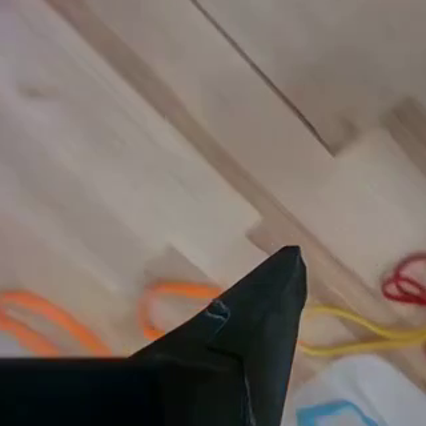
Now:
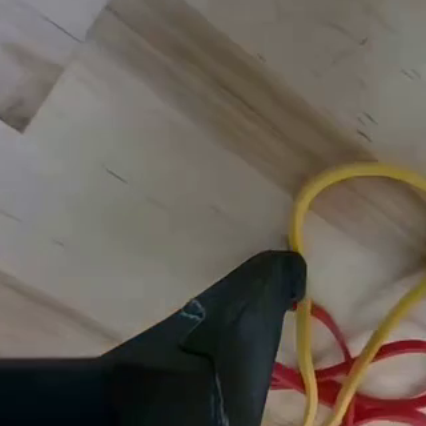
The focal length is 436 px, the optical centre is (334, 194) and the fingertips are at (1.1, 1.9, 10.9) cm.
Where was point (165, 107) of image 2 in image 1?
[405, 157]
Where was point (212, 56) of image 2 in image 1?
out of view
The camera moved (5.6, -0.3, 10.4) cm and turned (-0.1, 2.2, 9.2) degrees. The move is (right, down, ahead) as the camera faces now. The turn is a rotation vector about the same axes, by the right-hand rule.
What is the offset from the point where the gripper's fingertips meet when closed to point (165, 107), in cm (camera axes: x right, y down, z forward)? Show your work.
Same point in image 1: (405, 157)
Lens distortion: small
With the camera's turn undone = (405, 157) rotated by (0.1, -2.2, -9.2) degrees = (381, 147)
Disparity in x = 381 - 165 = 216 px
Pixels from centre = 381 - 334 = 47 px
Depth = (focal length × move right - pixels from centre × move ahead) / disparity = (436 × 5.6 - 47 × 10.4) / 216 = (2441.6 - 488.8) / 216 = 1952.8 / 216 = 9.0 cm
Right of the camera = (x - centre x) × depth / focal length = (165 - 334) × 9.0 / 436 = -3.5 cm
Down from the camera = (y - centre y) × depth / focal length = (107 - 194) × 9.0 / 436 = -1.8 cm
Offset = (right, down, depth) - fingertips = (-3.5, -1.8, 9.0) - (1.1, 1.9, 10.9) = (-4.6, -3.7, -1.9) cm
Between the fingers? no
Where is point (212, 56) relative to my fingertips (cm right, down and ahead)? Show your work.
Same point in image 1: out of view, so can't triangulate
Estimated depth ≈ 8.9 cm
Right of the camera = (x - centre x) × depth / focal length = (212 - 334) × 8.9 / 436 = -2.5 cm
Down from the camera = (y - centre y) × depth / focal length = (56 - 194) × 8.9 / 436 = -2.8 cm
Offset = (right, down, depth) - fingertips = (-2.5, -2.8, 8.9) - (1.1, 1.9, 10.9) = (-3.6, -4.7, -2.0) cm
Between the fingers? no
